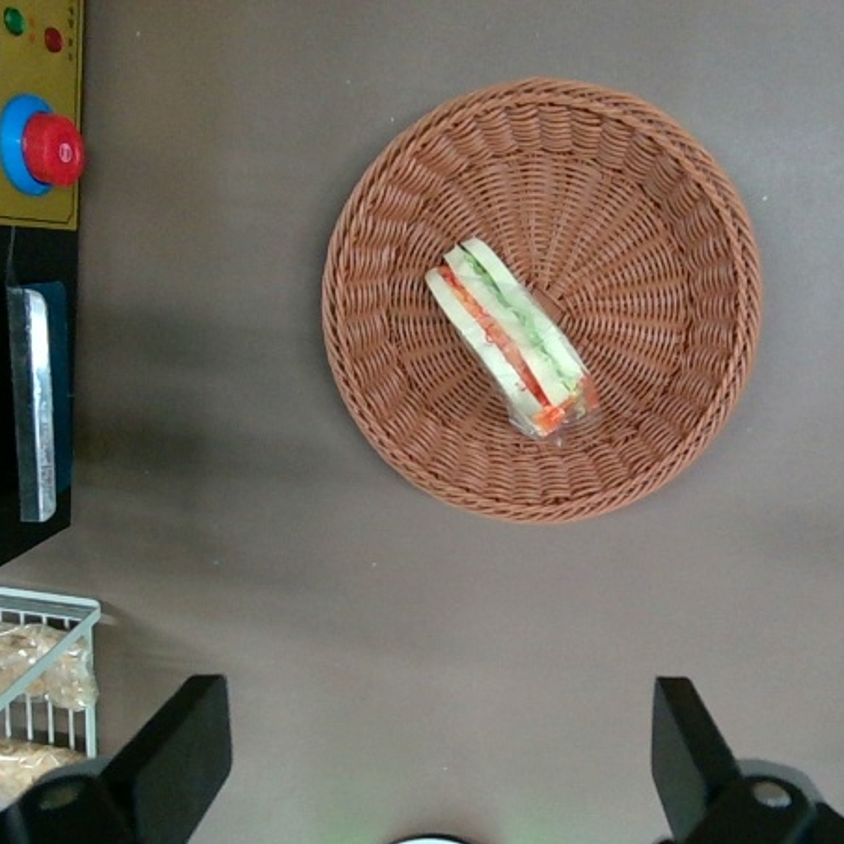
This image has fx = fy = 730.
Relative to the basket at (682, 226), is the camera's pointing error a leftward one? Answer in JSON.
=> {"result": "yes"}
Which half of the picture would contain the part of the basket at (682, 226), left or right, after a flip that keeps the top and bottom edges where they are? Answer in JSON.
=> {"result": "left"}
